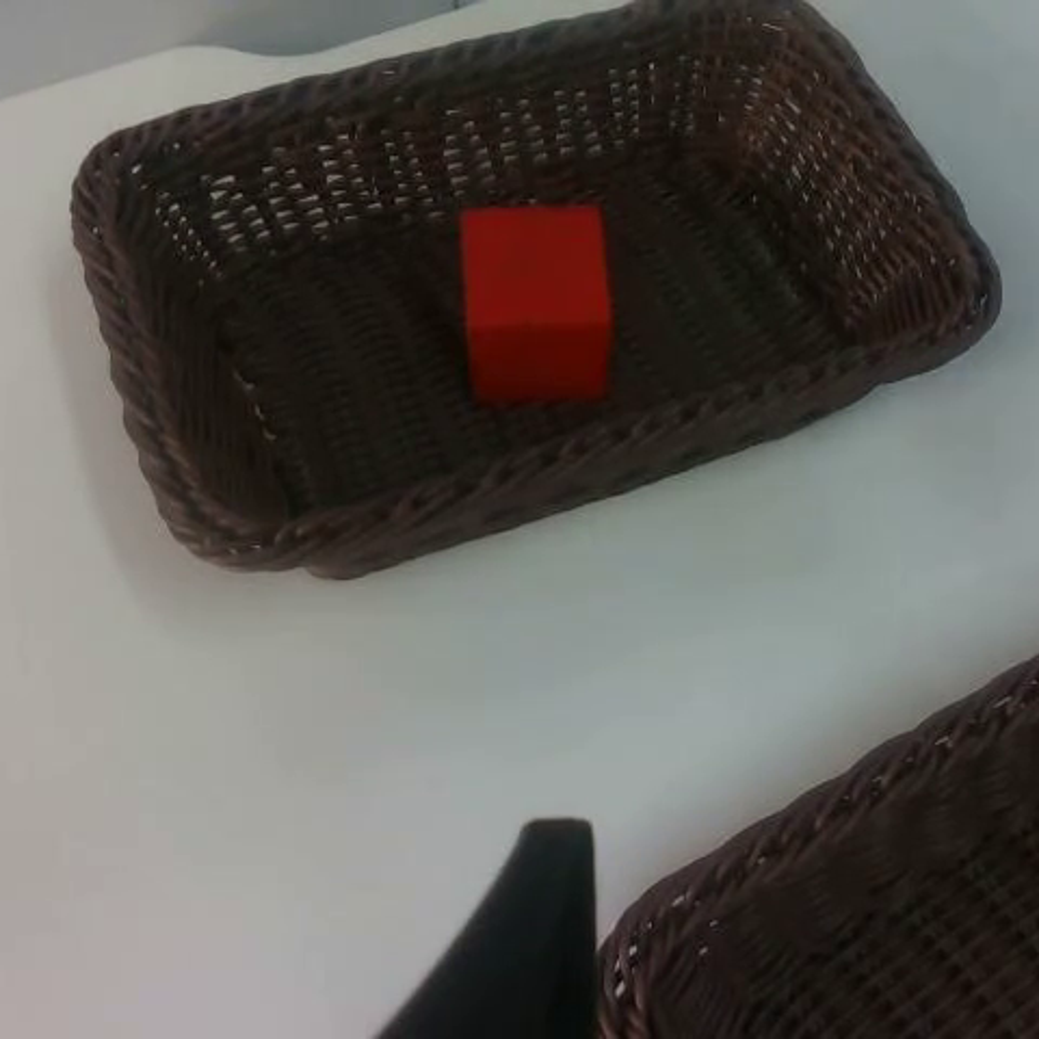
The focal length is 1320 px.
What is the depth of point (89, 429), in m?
0.497
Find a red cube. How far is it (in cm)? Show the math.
Pixel: (540, 299)
Edges: (532, 208), (542, 398)
Size in pixels = √((542 − 532)² + (398 − 208)²) = 190 px
Actual size ≈ 6.7 cm
Depth = focal length × actual size / size in pixels = 1320 × 6.7 / 190 = 46.5 cm
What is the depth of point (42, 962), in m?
0.402
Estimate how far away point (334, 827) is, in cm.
42.7
